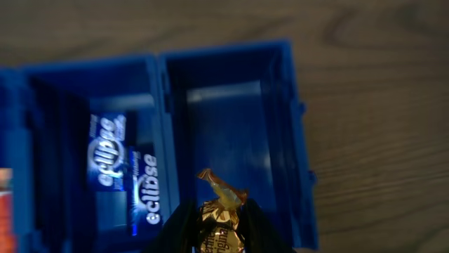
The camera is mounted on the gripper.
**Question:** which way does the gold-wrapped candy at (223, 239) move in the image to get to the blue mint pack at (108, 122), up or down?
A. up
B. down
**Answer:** A.

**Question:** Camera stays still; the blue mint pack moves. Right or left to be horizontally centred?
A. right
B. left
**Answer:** A.

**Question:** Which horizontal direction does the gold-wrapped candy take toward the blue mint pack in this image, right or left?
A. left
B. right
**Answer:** A.

